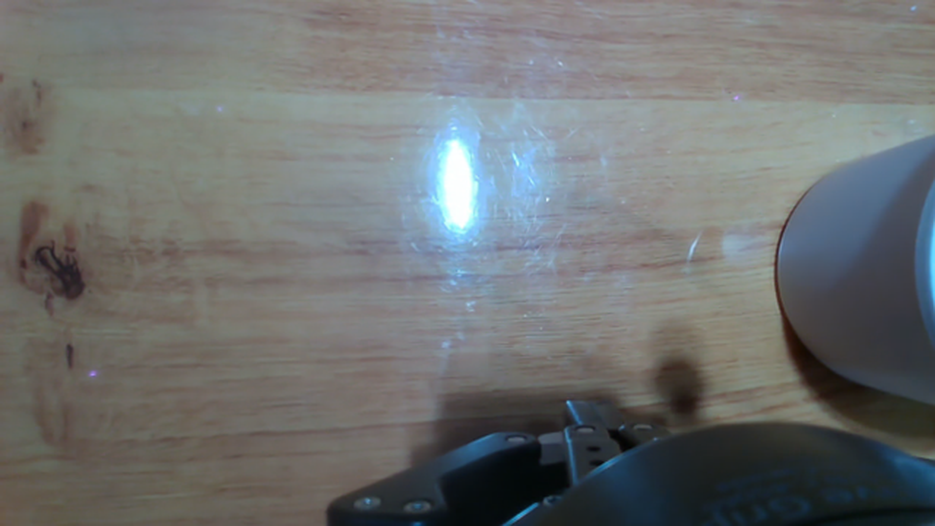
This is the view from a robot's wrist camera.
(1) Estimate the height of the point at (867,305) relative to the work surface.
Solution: 8.4 centimetres.
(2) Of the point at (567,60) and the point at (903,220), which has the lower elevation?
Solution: The point at (567,60).
